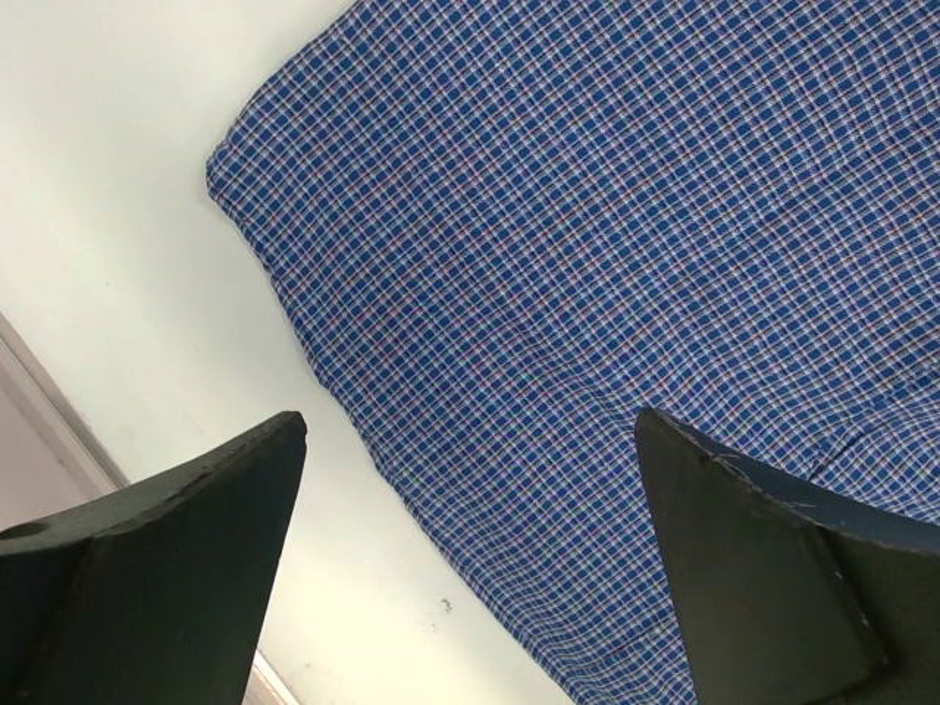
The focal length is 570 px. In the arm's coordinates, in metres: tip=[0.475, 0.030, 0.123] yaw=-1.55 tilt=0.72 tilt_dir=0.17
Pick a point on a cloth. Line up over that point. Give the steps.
Cloth: pixel (533, 221)
Spot straight below the gripper: (504, 361)
Gap right in the image ≈ 0.012 m
Gap up in the image ≈ 0.058 m
Image right, in the arm's axes = (cos(yaw), sin(yaw)) = (cos(-1.55), sin(-1.55)) = (0.021, -1.000)
Image up, in the arm's axes = (-sin(yaw), cos(yaw)) = (1.000, 0.021)
Move = gap right × image right + gap up × image up = 0.012 × (0.021, -1.000) + 0.058 × (1.000, 0.021) = (0.058, -0.011) m
Target = tip + move = (0.475, 0.030) + (0.058, -0.011) = (0.533, 0.019) m
Distance to move = √(0.058² + (-0.011)²) = 0.059 m
Already lined up (within 0.02 m)? 0.059 ≥ 0.02, so no
